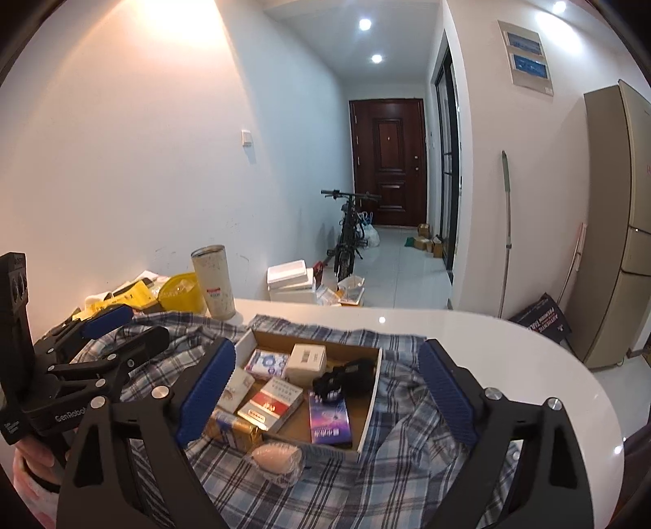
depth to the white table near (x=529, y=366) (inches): 12.6
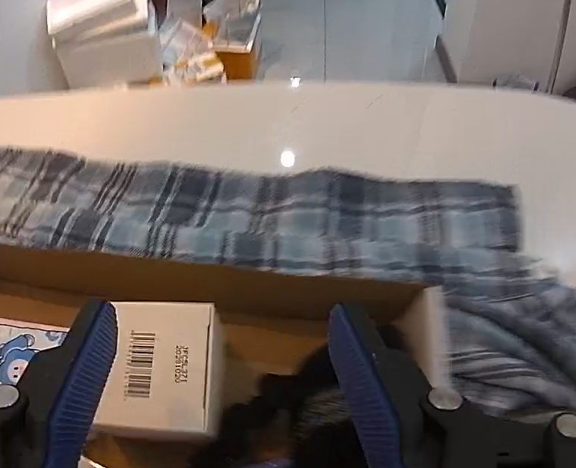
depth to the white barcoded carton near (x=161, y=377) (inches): 6.1
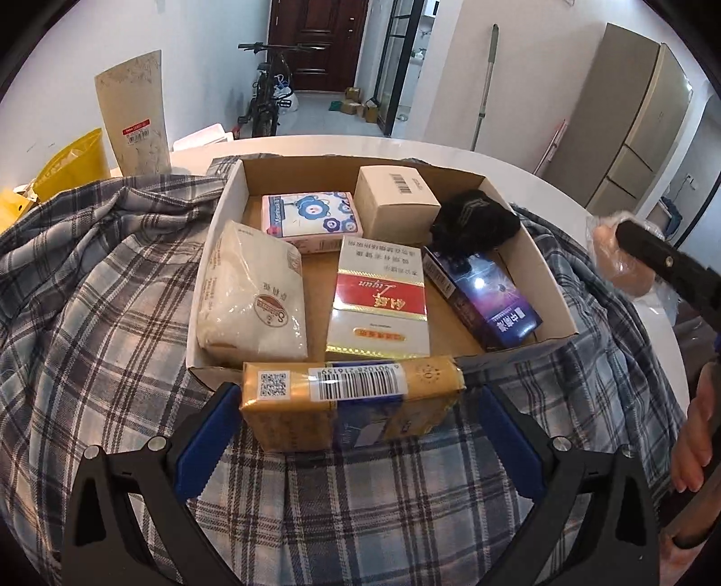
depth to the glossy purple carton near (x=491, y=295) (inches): 7.0
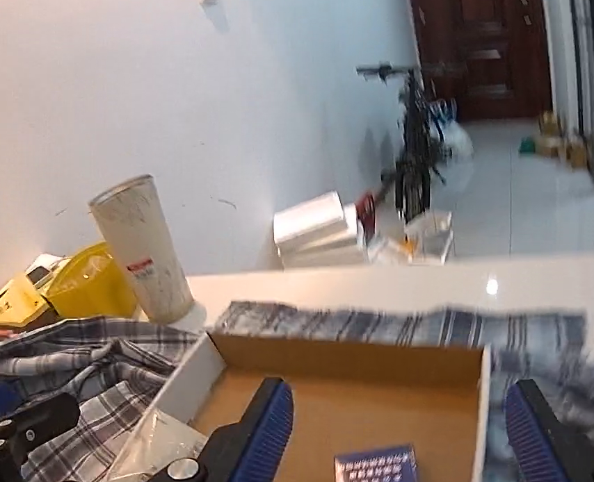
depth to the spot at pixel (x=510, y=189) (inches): 90.5
